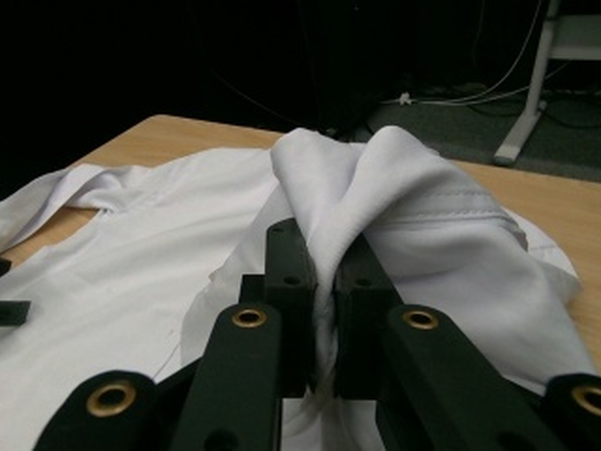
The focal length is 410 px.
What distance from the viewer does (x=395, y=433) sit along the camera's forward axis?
0.221 feet

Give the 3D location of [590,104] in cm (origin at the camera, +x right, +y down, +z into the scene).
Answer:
(117.1, -49.1, 171.5)

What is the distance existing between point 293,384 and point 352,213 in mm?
40

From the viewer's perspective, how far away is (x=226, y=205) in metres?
0.446

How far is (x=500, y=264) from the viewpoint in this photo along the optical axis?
11.2 cm

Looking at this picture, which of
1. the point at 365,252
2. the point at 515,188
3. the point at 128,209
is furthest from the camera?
the point at 128,209

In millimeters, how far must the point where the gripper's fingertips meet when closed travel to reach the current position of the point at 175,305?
282

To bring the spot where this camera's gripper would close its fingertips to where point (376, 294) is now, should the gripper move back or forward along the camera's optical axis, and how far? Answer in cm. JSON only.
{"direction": "back", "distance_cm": 3.7}

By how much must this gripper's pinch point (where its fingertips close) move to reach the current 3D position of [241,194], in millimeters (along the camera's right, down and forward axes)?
(-68, -41, 341)

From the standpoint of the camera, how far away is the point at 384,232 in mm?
109

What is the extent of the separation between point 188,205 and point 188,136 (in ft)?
0.753

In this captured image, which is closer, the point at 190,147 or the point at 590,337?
the point at 590,337

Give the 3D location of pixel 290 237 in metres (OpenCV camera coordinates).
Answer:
(-0.003, 0.003, 0.100)

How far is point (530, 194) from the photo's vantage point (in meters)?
0.406

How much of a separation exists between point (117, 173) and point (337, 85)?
3.974 ft

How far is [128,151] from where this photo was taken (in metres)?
0.638

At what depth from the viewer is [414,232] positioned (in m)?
0.110

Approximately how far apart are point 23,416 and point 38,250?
19.5 cm

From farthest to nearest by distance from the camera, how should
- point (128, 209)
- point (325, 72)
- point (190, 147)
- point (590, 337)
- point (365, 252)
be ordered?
point (325, 72), point (190, 147), point (128, 209), point (590, 337), point (365, 252)

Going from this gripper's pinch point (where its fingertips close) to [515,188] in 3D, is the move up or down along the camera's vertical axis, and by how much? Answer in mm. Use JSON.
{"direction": "up", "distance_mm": 43}

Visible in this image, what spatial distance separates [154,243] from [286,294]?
372mm

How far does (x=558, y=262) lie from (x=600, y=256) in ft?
0.132

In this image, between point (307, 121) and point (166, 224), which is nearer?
point (166, 224)

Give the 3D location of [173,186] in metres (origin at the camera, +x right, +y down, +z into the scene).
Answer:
(-0.154, -0.047, 0.487)

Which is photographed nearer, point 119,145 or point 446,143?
point 119,145

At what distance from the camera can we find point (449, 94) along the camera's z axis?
1.961 metres

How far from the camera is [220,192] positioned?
45.8 cm
